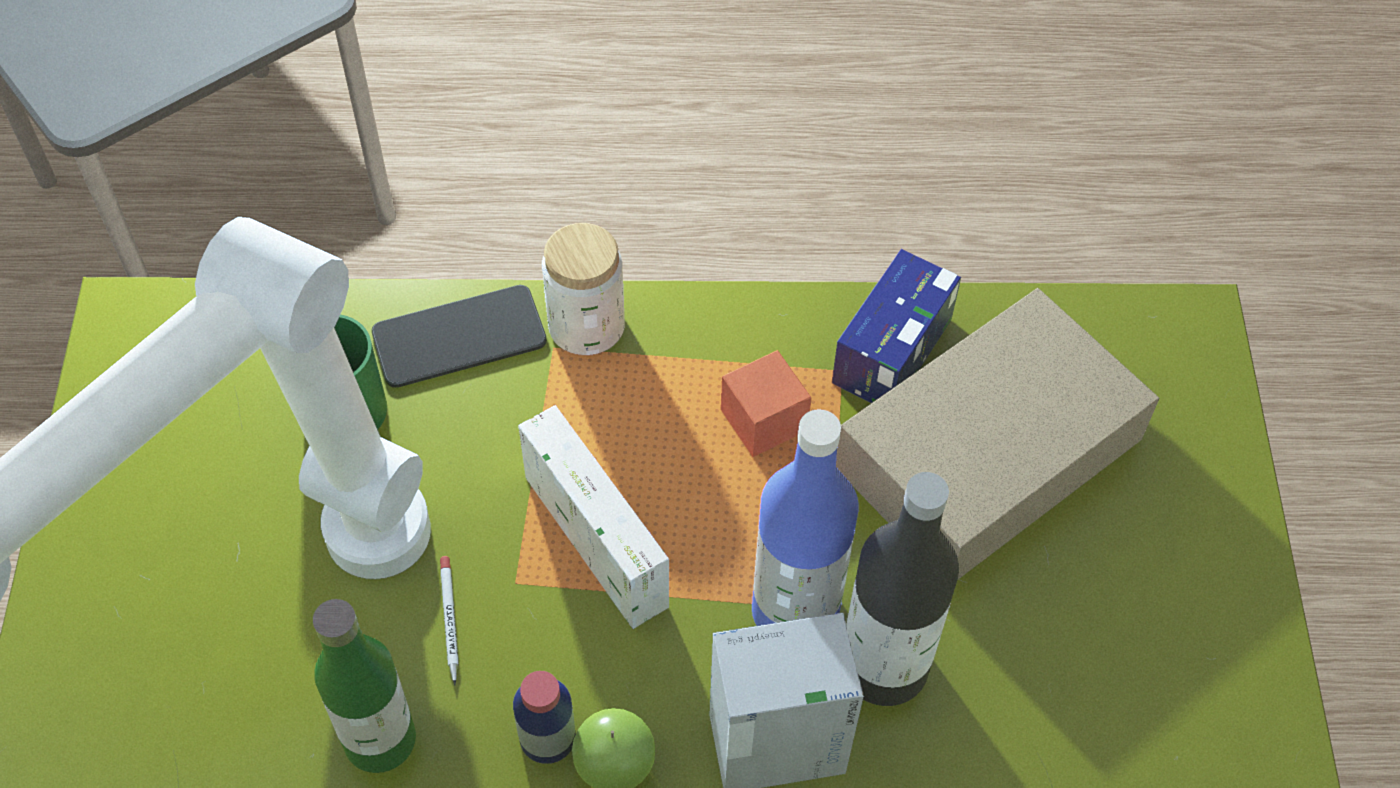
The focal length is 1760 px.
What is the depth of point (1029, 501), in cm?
151.2
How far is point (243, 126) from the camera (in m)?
2.80
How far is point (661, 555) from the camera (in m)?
1.44
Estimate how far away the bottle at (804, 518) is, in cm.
135.2
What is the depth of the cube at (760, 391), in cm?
161.3
